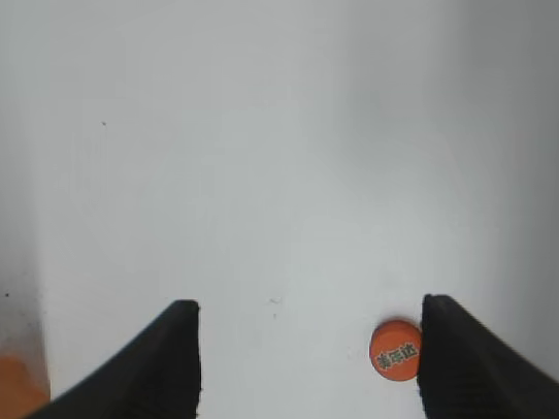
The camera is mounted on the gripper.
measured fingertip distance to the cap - 0.162 meters
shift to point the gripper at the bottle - 0.184 meters left; 0.149 meters down
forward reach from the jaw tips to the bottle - 0.147 meters
